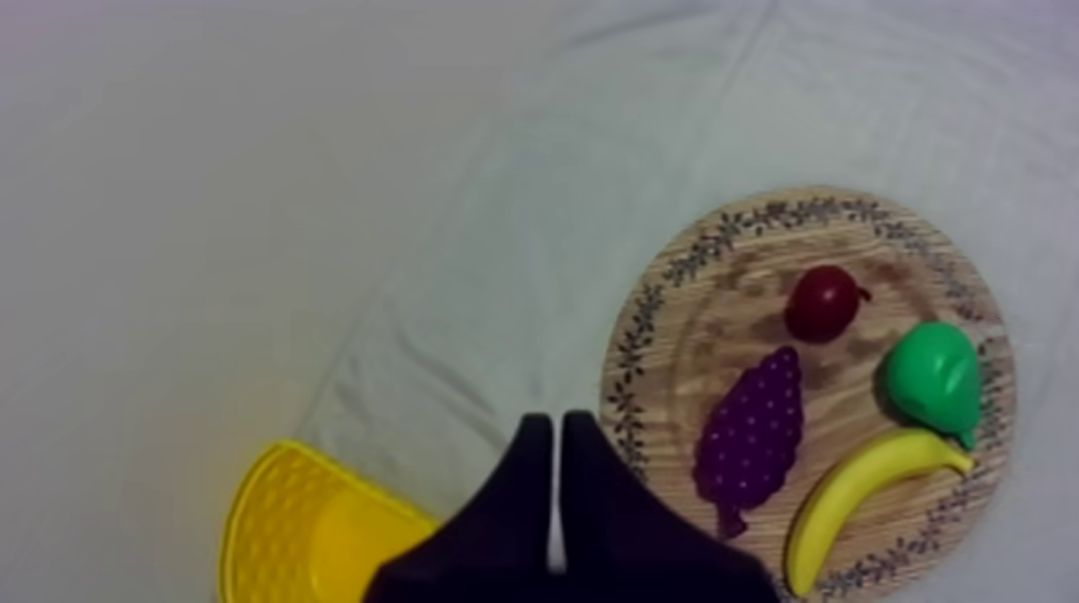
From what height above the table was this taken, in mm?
The camera is at 476 millimeters.
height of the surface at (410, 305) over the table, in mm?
Its height is 0 millimeters.
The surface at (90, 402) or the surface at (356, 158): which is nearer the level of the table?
It's the surface at (356, 158).
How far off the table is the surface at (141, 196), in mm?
Its height is 272 millimeters.
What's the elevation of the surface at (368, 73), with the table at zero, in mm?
It's 155 millimeters up.
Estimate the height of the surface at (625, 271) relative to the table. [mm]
Its height is 0 millimeters.
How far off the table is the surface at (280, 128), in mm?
Its height is 196 millimeters.
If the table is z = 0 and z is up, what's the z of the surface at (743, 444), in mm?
Its height is 51 millimeters.
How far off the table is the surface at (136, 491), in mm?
Its height is 154 millimeters.
